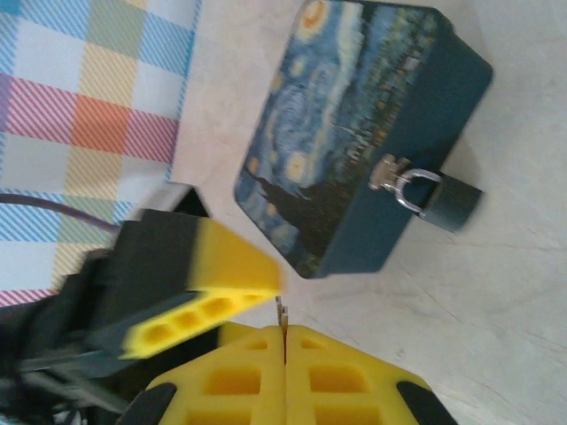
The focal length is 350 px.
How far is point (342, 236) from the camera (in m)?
0.219
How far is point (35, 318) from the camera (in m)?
0.170
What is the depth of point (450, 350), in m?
0.227
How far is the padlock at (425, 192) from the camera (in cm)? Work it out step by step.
Actual size: about 5.2 cm
Opposite edges: (396, 179), (471, 213)
Size in the image = sqrt((471 - 396)^2 + (213 - 179)^2) = 82 px
Depth = focal length * actual size / size in the image = 350 * 5.2 / 82 = 22.2 cm
